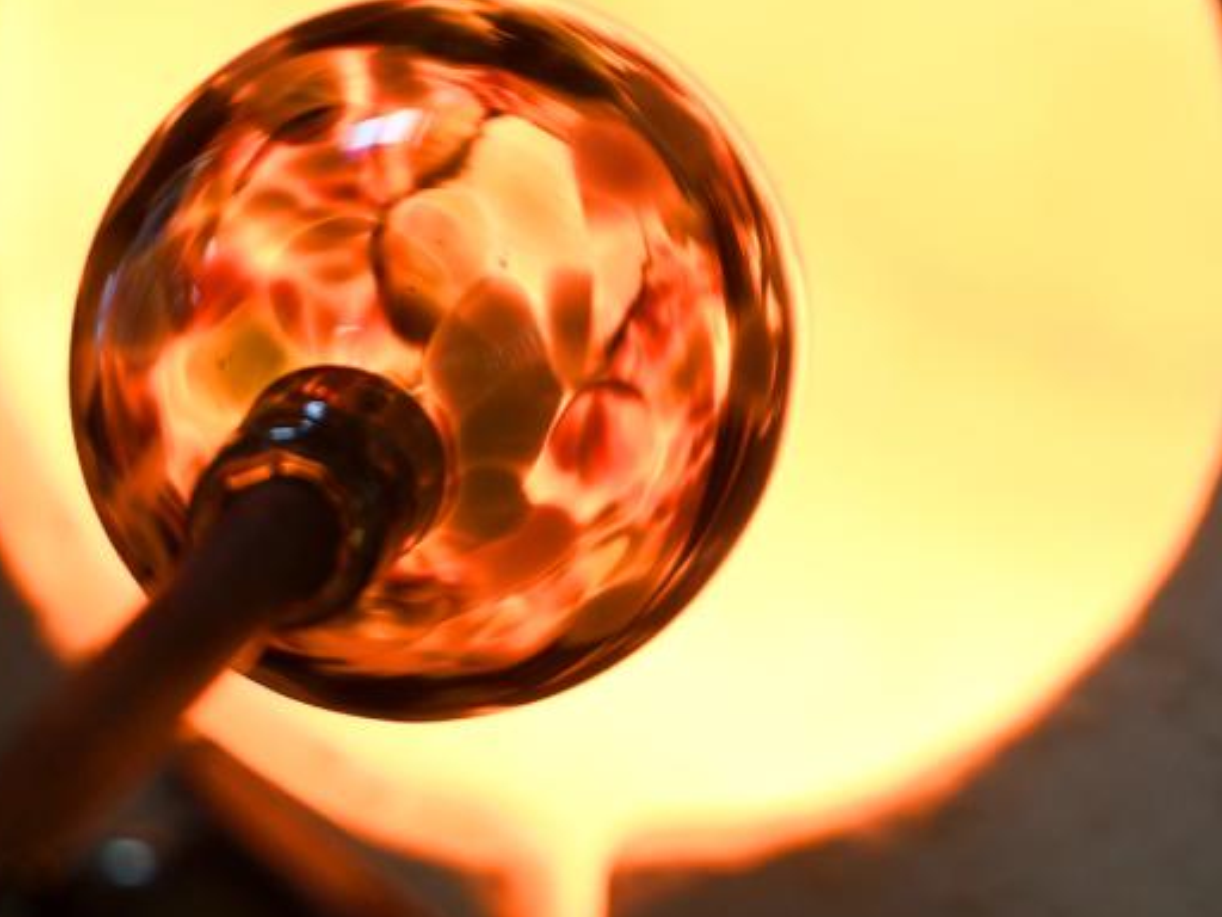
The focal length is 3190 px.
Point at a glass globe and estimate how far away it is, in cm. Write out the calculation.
Position in the image: (459, 299)
Edge pixels: (180, 106), (724, 550)
Apparent size = √((724 − 180)² + (550 − 106)²) = 702 px
Actual size ≈ 10.0 cm
Distance from the camera = focal length × actual size / apparent size = 3190 × 10.0 / 702 = 45.4 cm
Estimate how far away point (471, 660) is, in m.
0.453
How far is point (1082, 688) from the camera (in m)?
0.523
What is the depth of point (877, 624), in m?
0.514
